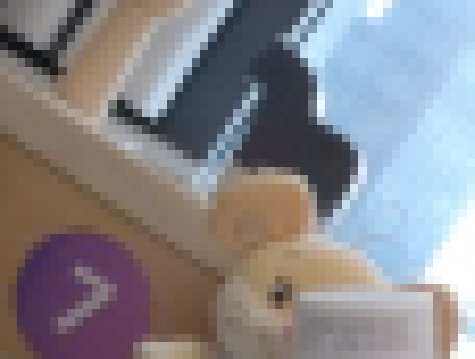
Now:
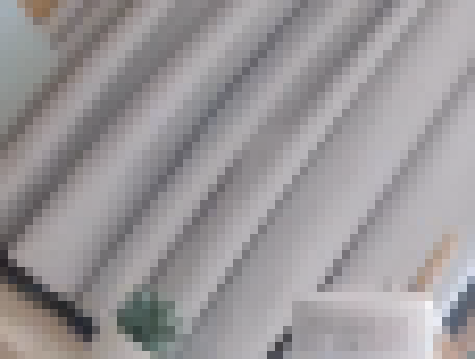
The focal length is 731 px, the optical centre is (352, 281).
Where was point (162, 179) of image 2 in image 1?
out of view
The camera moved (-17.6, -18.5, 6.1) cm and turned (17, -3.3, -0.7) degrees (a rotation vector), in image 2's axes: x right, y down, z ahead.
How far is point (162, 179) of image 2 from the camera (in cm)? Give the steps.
Match in image 1: out of view, so can't triangulate
Depth ~ 81.1 cm
